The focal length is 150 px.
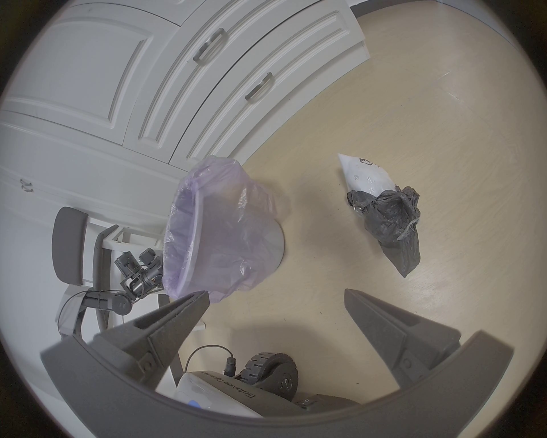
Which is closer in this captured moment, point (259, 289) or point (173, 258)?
point (173, 258)

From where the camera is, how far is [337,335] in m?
0.24

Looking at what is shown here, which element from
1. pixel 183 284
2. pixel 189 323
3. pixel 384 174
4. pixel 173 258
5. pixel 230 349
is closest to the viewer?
pixel 189 323

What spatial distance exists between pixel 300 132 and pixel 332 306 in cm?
48.6

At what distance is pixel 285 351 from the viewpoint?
0.30 metres

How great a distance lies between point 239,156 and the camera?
0.55 meters

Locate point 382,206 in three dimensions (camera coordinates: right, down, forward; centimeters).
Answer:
(13.9, -1.7, 16.2)

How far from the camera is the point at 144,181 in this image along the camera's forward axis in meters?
0.47

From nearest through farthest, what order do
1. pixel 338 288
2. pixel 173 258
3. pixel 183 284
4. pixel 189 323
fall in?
pixel 189 323
pixel 183 284
pixel 338 288
pixel 173 258

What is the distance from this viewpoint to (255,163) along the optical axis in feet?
1.77

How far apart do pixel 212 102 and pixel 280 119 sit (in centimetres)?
23.5

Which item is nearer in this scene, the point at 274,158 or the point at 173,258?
the point at 173,258

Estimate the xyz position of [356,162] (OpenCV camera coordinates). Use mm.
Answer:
(140, -97, 222)

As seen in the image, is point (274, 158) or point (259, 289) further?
point (274, 158)

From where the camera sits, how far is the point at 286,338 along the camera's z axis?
30.9 cm

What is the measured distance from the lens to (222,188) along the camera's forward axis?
0.737ft

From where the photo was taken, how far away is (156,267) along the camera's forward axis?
1.010ft

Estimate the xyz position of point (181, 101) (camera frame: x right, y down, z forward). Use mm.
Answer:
(-261, -335, 306)

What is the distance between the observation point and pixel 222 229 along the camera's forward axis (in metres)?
0.22

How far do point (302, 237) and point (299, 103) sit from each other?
1.475 feet

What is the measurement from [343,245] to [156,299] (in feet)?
4.43

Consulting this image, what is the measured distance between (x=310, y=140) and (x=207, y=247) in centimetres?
39.1

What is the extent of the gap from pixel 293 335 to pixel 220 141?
625mm
